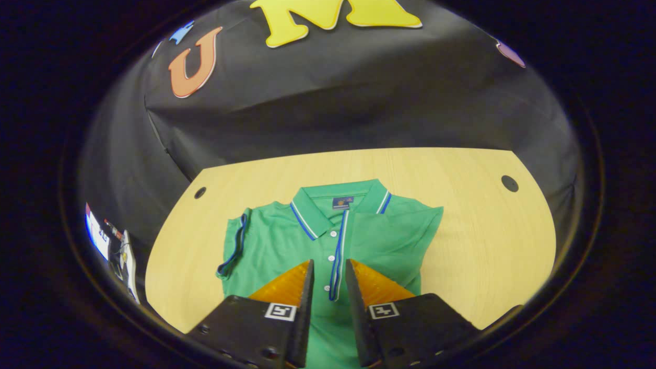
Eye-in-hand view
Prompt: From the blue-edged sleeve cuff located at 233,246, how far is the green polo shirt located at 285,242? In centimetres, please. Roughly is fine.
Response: About 11 cm

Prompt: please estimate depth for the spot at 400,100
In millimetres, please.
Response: About 313 mm

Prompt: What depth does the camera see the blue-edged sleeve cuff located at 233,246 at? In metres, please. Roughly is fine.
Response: About 0.25 m

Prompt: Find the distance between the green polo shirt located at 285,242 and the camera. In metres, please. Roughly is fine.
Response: About 0.24 m

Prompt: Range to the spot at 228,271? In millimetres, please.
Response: About 213 mm

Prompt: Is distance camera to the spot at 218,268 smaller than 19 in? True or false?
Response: True

